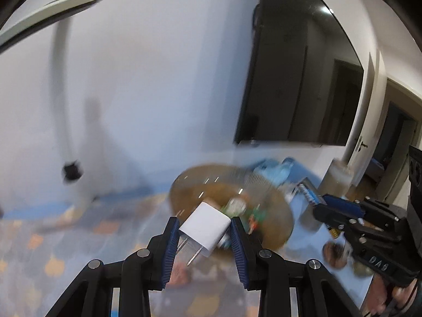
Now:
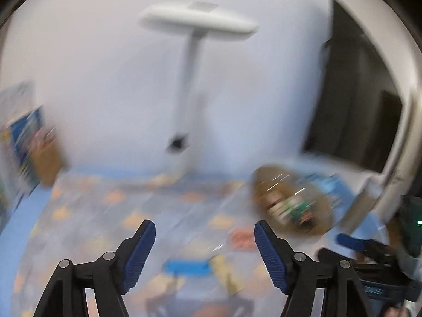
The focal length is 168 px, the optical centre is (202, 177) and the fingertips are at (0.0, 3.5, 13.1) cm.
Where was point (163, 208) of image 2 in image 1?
[76, 248]
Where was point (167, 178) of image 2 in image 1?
[74, 211]
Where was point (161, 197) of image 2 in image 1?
[73, 234]
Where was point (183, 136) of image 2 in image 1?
[72, 164]
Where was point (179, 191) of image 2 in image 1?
[89, 224]
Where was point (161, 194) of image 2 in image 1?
[72, 231]
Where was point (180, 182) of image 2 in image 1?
[88, 213]
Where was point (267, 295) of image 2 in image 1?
out of view
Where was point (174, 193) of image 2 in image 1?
[84, 228]
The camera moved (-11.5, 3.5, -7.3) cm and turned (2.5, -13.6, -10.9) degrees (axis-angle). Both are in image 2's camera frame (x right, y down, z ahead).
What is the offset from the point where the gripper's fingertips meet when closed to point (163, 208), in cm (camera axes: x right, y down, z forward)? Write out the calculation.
Match in image 1: (76, 248)
Lens distortion: too large to triangulate
Estimated depth: about 34.1 cm
Right of the camera: about -8.2 cm
Down from the camera: about 6.5 cm
Offset = (right, down, depth) - fingertips = (-8.2, 6.5, 34.1) - (0.0, 3.5, 13.1) = (-8.2, 3.0, 21.0) cm
Between the fingers? no
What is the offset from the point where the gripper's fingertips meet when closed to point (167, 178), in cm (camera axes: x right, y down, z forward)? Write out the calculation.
Match in image 1: (74, 211)
Lens distortion: too large to triangulate
Estimated depth: about 38.2 cm
Right of the camera: about -8.2 cm
Down from the camera: about 0.1 cm
Offset = (right, down, depth) - fingertips = (-8.2, 0.1, 38.2) - (0.0, 3.5, 13.1) = (-8.2, -3.4, 25.1) cm
Between the fingers? no
